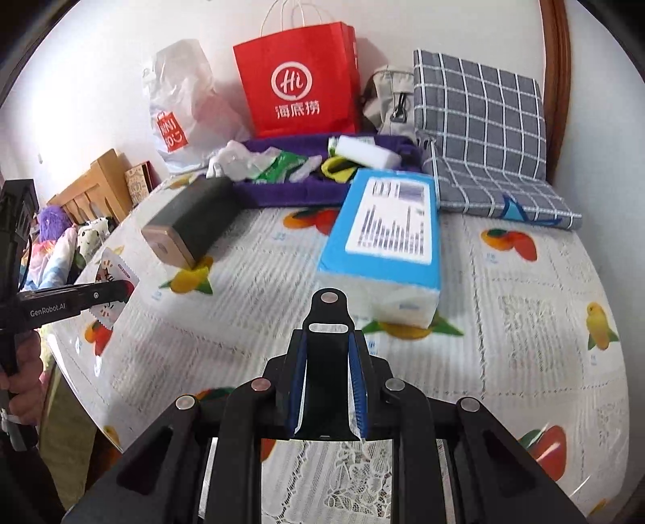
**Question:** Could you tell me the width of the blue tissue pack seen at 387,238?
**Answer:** 8.7 cm

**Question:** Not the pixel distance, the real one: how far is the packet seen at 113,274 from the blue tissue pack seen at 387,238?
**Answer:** 24.6 cm

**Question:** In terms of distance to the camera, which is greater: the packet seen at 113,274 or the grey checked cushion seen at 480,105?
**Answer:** the grey checked cushion

